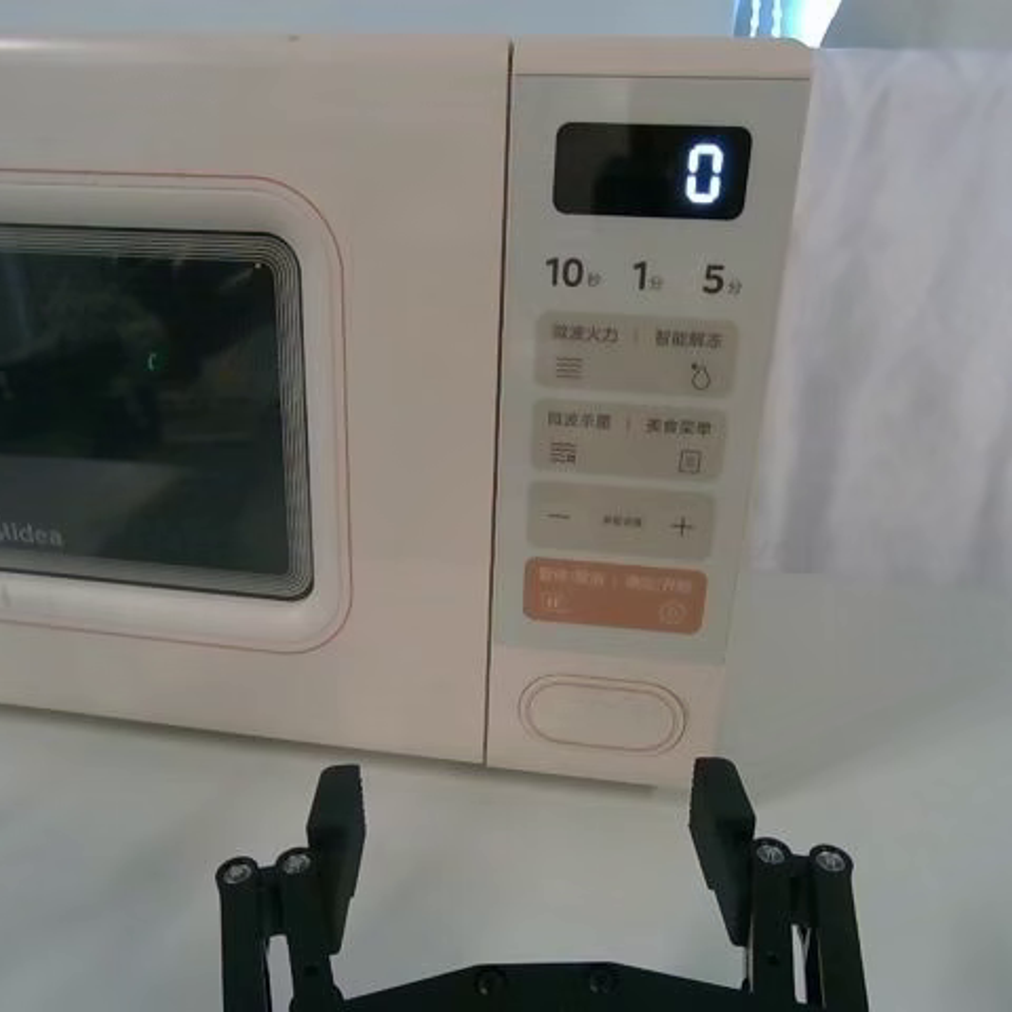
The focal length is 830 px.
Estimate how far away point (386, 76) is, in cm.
22.8
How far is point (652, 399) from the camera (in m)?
0.248
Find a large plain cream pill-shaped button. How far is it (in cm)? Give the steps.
Location: (606, 711)
Edge pixels: (519, 704), (685, 722)
Size in pixels = sqrt((685 - 519)^2 + (722 - 704)^2) = 167 px
True size: about 5.7 cm
Distance = focal length * true size / size in pixels = 830 * 5.7 / 167 = 28.3 cm
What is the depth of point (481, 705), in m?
0.295
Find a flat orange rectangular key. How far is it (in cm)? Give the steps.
Location: (616, 597)
Edge pixels: (523, 588), (702, 602)
Size in pixels = sqrt((702 - 523)^2 + (602 - 588)^2) = 180 px
True size: about 5.8 cm
Distance = focal length * true size / size in pixels = 830 * 5.8 / 180 = 26.7 cm
